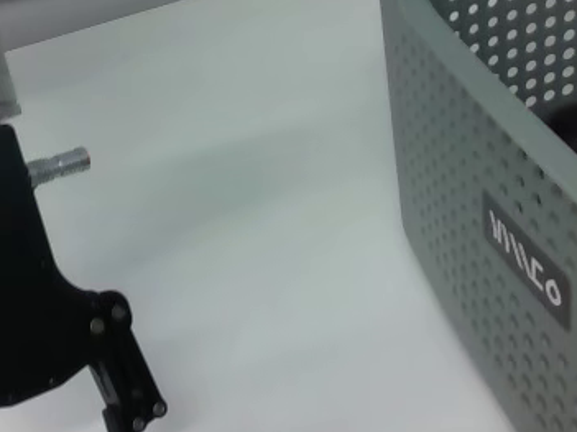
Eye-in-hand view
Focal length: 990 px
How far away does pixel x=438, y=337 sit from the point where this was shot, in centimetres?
43.9 centimetres.
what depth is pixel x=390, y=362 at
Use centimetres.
43.2 centimetres.
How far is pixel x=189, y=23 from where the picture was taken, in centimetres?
69.5 centimetres.
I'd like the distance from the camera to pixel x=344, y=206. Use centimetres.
51.5 centimetres.
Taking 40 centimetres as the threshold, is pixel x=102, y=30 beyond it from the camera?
Yes.
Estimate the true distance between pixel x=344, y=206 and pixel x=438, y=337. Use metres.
0.102 metres.
